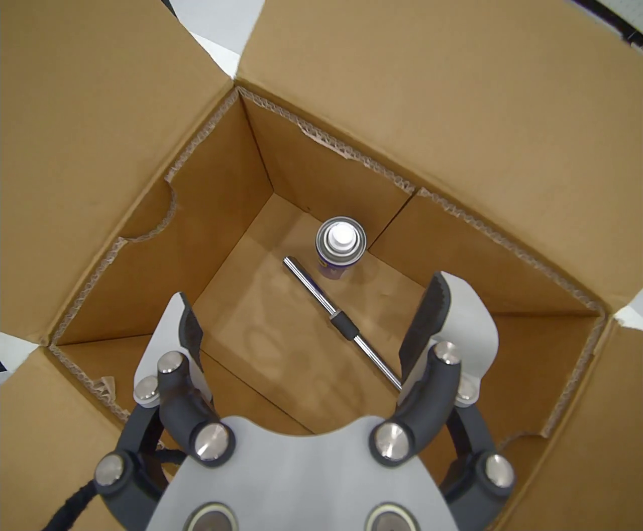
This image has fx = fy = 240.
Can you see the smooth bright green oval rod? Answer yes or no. No.
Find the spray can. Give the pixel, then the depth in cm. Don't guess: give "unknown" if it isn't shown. (340, 246), 19.8 cm
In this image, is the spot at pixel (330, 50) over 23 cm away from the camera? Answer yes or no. No.
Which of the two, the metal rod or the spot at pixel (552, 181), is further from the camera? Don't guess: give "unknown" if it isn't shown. Depth comparison of the metal rod and the spot at pixel (552, 181): the farther is the metal rod.
